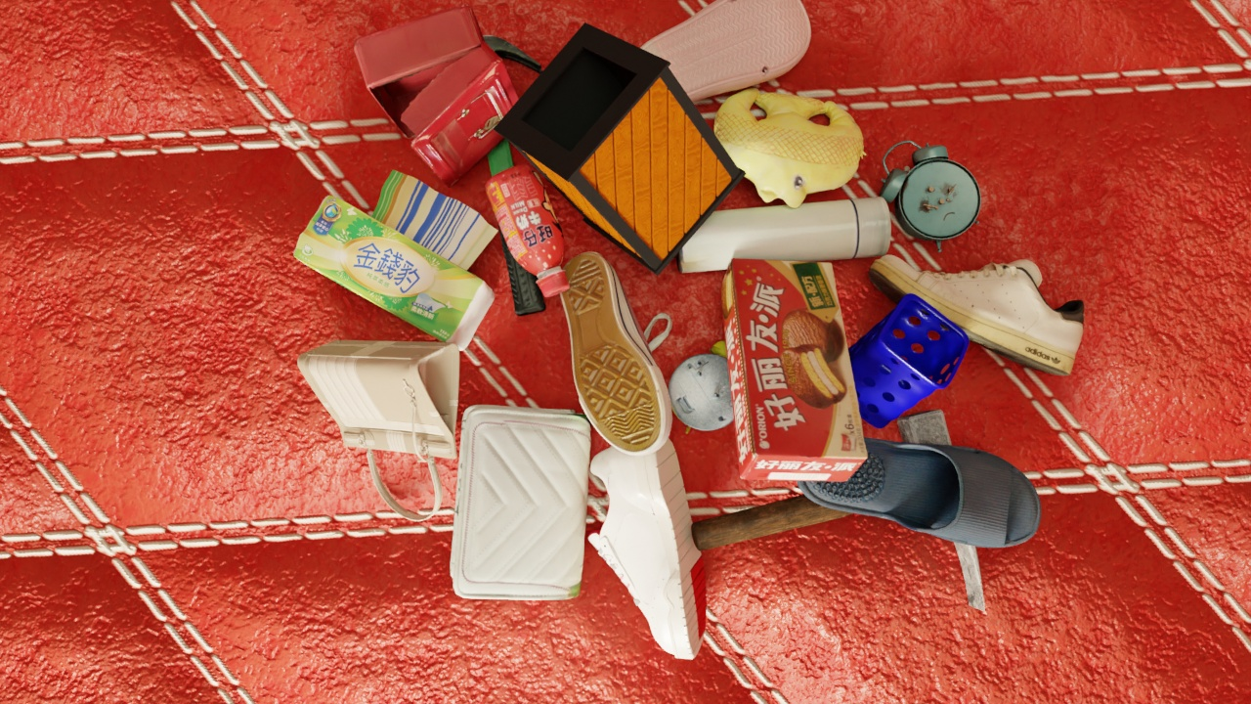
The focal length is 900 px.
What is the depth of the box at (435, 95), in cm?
92.1
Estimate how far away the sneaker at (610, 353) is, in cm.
96.4
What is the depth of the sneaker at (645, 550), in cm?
96.1
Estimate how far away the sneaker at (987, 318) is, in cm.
96.3
